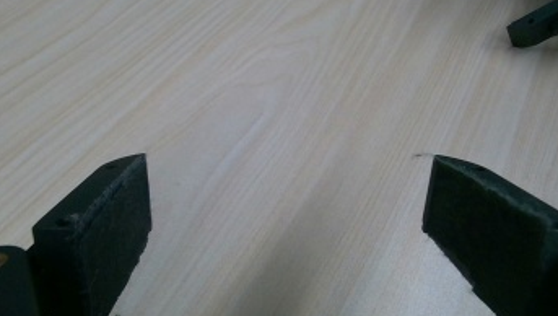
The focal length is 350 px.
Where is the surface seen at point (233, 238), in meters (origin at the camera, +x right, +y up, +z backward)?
(-0.021, -0.037, -0.160)

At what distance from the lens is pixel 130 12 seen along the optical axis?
229 millimetres

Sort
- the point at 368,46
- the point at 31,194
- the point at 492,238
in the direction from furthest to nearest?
the point at 368,46, the point at 31,194, the point at 492,238

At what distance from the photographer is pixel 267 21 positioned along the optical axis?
0.235m

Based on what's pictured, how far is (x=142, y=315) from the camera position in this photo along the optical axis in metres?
0.141

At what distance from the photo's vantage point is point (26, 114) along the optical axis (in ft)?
0.596

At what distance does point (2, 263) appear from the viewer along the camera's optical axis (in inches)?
2.32

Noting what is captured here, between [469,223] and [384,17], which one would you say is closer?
[469,223]

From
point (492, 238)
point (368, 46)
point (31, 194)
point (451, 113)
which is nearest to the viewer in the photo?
point (492, 238)

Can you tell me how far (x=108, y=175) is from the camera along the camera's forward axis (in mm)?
80

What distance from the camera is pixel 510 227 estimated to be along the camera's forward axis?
0.241ft

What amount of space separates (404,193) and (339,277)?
55 millimetres

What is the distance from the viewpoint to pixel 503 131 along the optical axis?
0.206m

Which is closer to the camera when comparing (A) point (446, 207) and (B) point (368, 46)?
(A) point (446, 207)

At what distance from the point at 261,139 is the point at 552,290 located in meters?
0.138

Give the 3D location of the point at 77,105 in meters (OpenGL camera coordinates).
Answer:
(-0.112, 0.029, -0.188)

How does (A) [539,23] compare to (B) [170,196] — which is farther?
(A) [539,23]

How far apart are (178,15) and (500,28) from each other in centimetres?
22.2

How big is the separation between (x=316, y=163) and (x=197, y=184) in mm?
61

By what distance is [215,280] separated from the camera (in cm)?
15.1

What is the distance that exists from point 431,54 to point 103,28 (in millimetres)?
213

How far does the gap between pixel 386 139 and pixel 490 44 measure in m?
0.115

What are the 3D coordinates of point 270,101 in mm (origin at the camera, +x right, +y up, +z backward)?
(-5, 32, -201)
